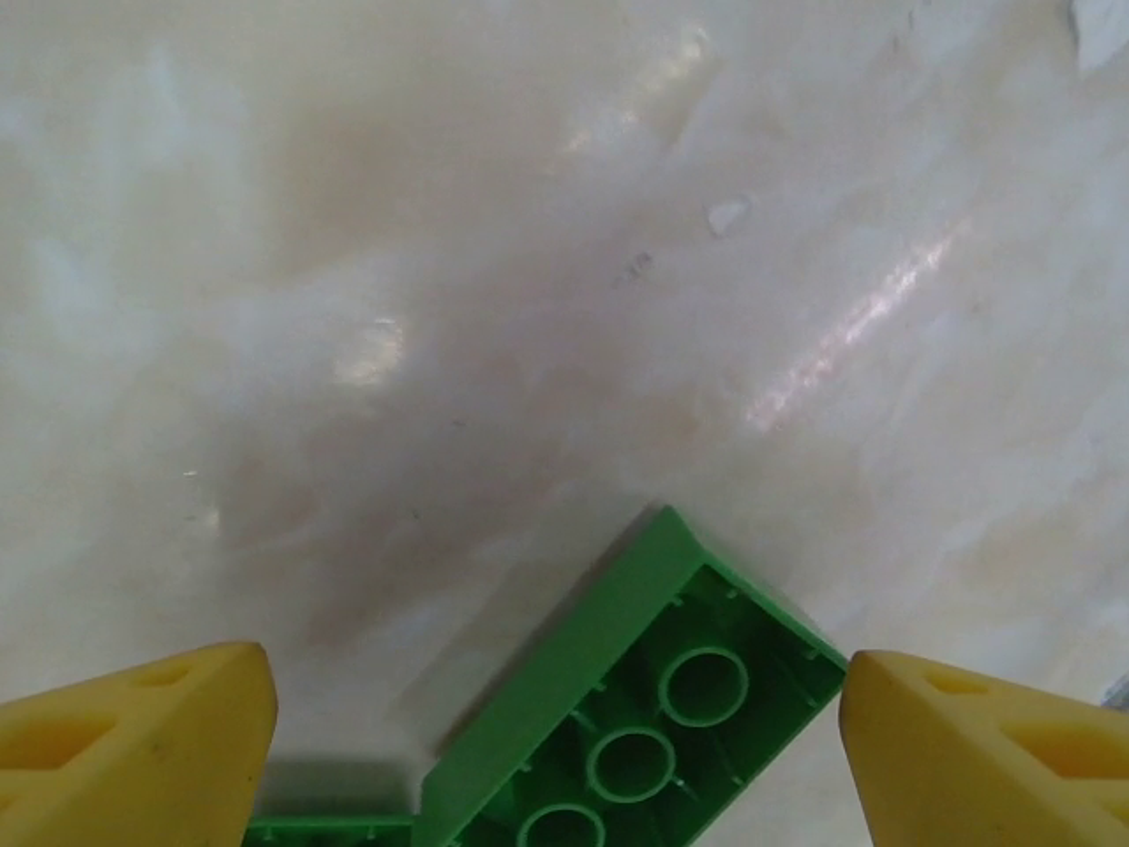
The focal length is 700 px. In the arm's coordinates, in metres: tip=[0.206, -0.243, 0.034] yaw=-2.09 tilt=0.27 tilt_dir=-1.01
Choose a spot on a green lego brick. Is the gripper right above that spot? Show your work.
Green lego brick: at (644, 715)
Spot straight below the gripper: (546, 627)
Error right in the picture ≈ 0.013 m
Error up in the picture ≈ -0.009 m
Picture right, in the arm's axes = (cos(yaw), sin(yaw)) = (cos(-2.09), sin(-2.09)) = (-0.496, -0.868)
Picture up, in the arm's axes = (-sin(yaw), cos(yaw)) = (0.868, -0.496)
Move = error right * picture right + error up * picture up = 0.013 * (-0.496, -0.868) + (-0.009) * (0.868, -0.496) = (-0.014, -0.007) m
Goal = tip + move = (0.206, -0.243) + (-0.014, -0.007) = (0.192, -0.250) m
Length of the move = sqrt((-0.014)^2 + (-0.007)^2) = 0.016 m
Lined up (within 0.02 m)? 0.016 < 0.02, so yes
